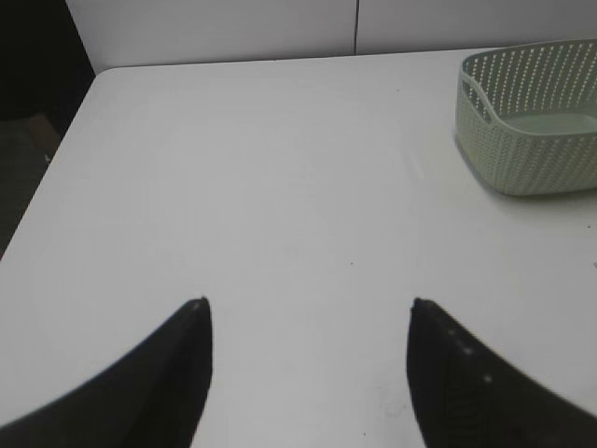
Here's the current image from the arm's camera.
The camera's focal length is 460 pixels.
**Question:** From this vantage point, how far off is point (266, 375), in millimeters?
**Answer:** 358 millimeters.

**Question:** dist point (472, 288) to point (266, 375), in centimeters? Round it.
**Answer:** Roughly 19 centimeters in a straight line.

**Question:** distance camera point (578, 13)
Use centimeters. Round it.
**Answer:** Maybe 68 centimeters.

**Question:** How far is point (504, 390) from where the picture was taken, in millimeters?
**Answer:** The camera is 77 millimeters from point (504, 390).

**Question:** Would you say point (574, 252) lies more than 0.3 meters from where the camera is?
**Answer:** Yes.

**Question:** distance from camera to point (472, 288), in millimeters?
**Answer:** Maybe 405 millimeters.

